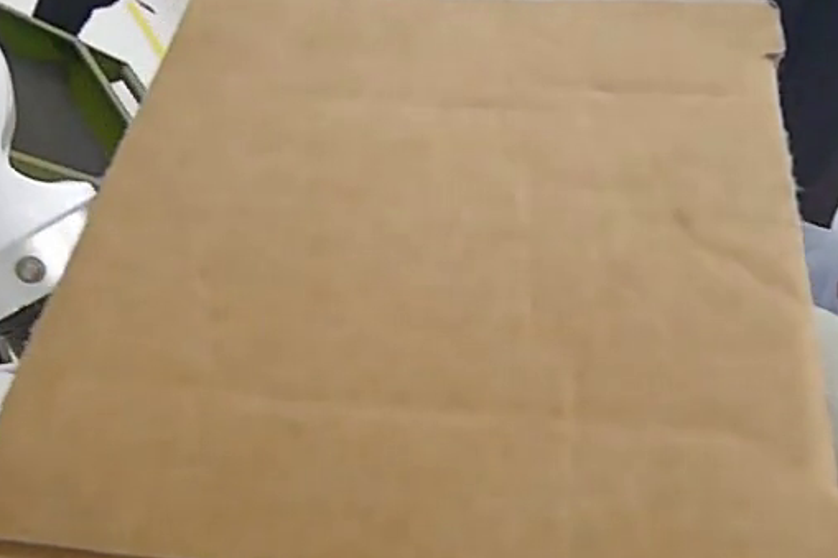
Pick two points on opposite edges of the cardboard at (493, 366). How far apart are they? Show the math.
Physical size: about 8.1 cm
Opposite edges: (27, 354), (820, 376)
Size in pixels = sqrt((820 - 27)^2 + (376 - 354)^2) = 793 px
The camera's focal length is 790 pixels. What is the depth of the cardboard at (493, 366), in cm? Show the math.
Distance from the camera = focal length * physical size / size in pixels = 790 * 8.1 / 793 = 8.1 cm
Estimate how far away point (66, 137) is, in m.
0.788
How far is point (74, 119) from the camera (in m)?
0.825
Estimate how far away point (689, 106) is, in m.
0.101
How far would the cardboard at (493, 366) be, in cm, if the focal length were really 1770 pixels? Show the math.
Distance from the camera = focal length * physical size / size in pixels = 1770 * 8.1 / 793 = 18.1 cm
